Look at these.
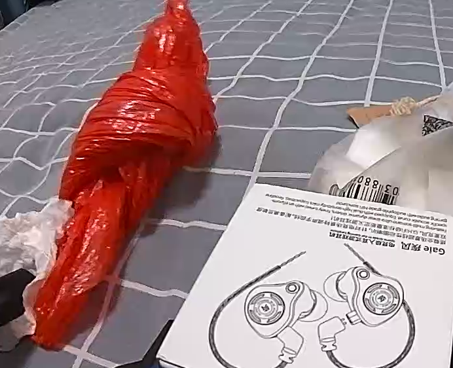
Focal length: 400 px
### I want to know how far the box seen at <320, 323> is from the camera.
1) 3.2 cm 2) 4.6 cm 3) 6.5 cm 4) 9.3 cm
4

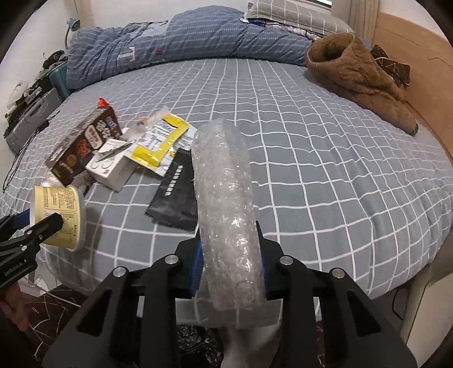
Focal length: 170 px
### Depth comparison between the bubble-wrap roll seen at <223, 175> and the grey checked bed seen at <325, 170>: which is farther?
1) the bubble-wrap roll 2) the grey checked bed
2

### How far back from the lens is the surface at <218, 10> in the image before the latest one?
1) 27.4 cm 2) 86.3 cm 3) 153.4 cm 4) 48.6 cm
4

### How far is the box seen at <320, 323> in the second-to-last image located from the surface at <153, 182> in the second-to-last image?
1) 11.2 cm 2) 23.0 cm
1

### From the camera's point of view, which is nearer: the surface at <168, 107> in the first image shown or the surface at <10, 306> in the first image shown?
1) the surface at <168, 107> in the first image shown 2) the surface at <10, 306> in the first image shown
2

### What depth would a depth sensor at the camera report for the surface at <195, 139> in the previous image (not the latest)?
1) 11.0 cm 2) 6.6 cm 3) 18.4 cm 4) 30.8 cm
3

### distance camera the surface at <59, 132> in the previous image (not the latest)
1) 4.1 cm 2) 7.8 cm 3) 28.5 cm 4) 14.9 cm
3

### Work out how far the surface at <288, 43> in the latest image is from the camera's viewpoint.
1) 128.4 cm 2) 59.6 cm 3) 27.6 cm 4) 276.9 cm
2

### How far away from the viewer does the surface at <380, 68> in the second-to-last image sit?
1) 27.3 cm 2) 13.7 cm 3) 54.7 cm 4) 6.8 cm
1

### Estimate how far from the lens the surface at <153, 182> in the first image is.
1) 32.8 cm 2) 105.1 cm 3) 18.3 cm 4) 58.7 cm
3

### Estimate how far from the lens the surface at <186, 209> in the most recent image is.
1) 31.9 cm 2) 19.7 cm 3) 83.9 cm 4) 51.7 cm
2

